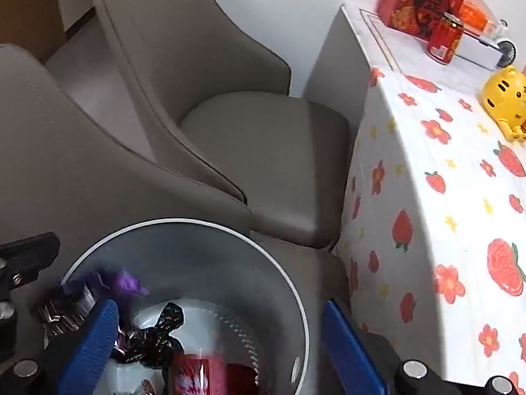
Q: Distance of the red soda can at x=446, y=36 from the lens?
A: 51.4 cm
